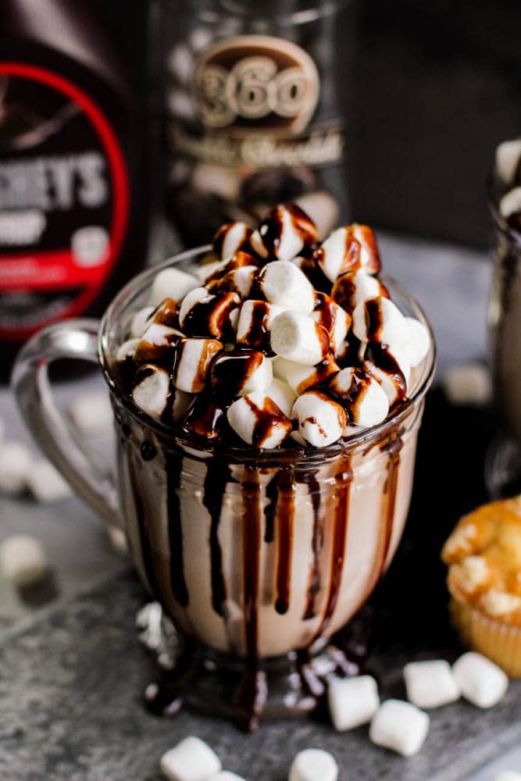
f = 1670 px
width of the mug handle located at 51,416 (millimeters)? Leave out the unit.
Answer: 26
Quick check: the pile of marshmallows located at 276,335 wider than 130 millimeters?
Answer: Nope.
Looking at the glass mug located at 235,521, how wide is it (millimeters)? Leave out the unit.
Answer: 120
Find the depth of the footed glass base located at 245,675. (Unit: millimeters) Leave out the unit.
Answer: 488
